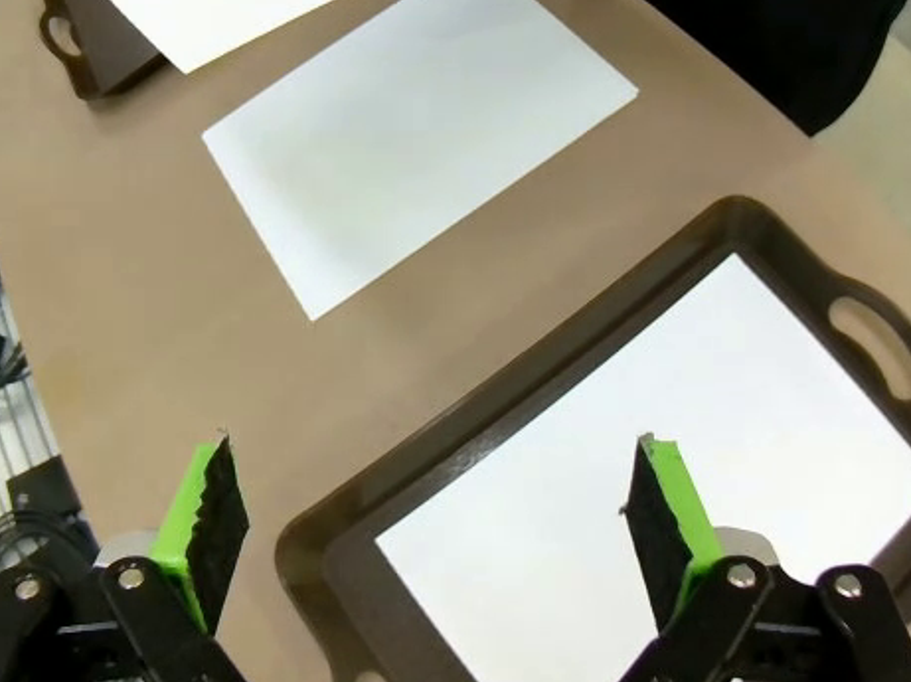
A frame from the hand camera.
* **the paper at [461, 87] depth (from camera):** 554 millimeters
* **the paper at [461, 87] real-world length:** 296 millimeters
